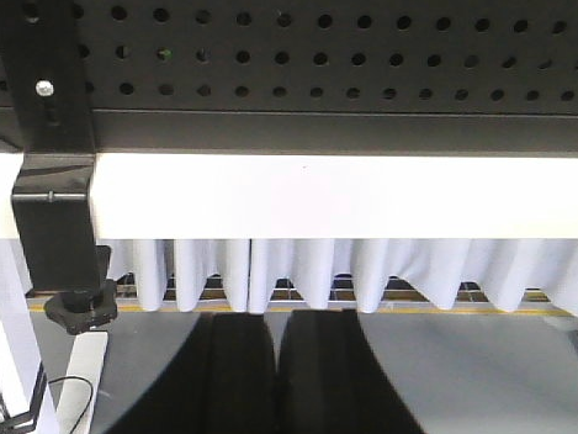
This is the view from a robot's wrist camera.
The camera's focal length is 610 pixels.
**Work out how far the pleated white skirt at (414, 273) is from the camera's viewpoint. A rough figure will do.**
approximately 1.36 meters

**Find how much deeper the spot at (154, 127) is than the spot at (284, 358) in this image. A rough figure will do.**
approximately 0.16 meters

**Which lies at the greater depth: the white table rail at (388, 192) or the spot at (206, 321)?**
the white table rail at (388, 192)

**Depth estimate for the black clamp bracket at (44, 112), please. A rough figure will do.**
approximately 0.25 meters

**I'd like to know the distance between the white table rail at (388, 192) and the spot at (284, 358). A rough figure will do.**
approximately 0.18 meters

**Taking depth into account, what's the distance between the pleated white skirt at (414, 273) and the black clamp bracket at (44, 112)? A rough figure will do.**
approximately 1.19 meters

